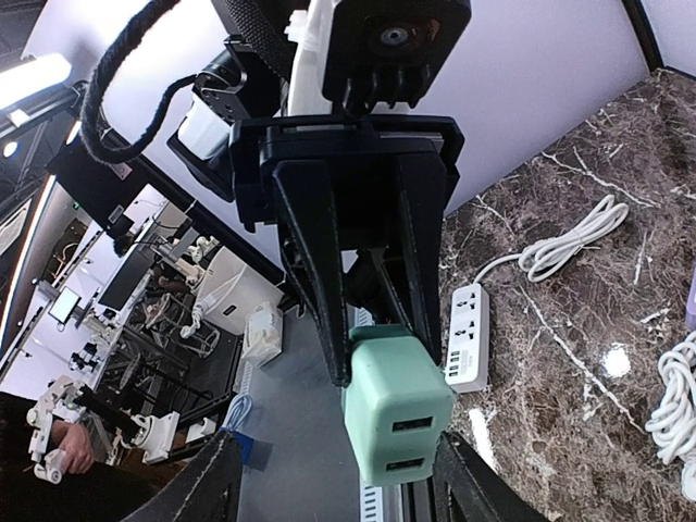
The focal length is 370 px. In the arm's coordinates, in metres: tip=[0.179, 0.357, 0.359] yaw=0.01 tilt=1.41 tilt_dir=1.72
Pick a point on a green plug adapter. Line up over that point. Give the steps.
Green plug adapter: pixel (397, 396)
Spot straight below the gripper: (378, 467)
Error right in the picture ≈ 0.018 m
Error up in the picture ≈ 0.012 m
Picture right, in the arm's axes = (cos(yaw), sin(yaw)) = (cos(0.01), sin(0.01)) = (1.000, 0.010)
Picture up, in the arm's axes = (-sin(yaw), cos(yaw)) = (-0.010, 1.000)
Move = error right × picture right + error up × picture up = 0.018 × (1.000, 0.010) + 0.012 × (-0.010, 1.000) = (0.018, 0.012) m
Target = tip + move = (0.179, 0.357) + (0.018, 0.012) = (0.197, 0.369) m
Distance to move = √(0.018² + 0.012²) = 0.022 m
Lined up already (within 0.02 m)? 0.022 ≥ 0.02, so no
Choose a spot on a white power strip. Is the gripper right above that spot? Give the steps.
White power strip: pixel (470, 323)
Spot straight below the gripper: (378, 467)
Error right in the picture ≈ -0.039 m (measured parallel to the ground, though from here the point appears right of the landing spot)
Error up in the picture ≈ 0.293 m
Picture right, in the arm's axes = (cos(yaw), sin(yaw)) = (cos(0.01), sin(0.01)) = (1.000, 0.010)
Picture up, in the arm's axes = (-sin(yaw), cos(yaw)) = (-0.010, 1.000)
Move = error right × picture right + error up × picture up = -0.039 × (1.000, 0.010) + 0.293 × (-0.010, 1.000) = (-0.042, 0.293) m
Target = tip + move = (0.179, 0.357) + (-0.042, 0.293) = (0.137, 0.650) m
Distance to move = √((-0.042)² + 0.293²) = 0.296 m
Lined up (within 0.02 m)? 0.296 ≥ 0.02, so no
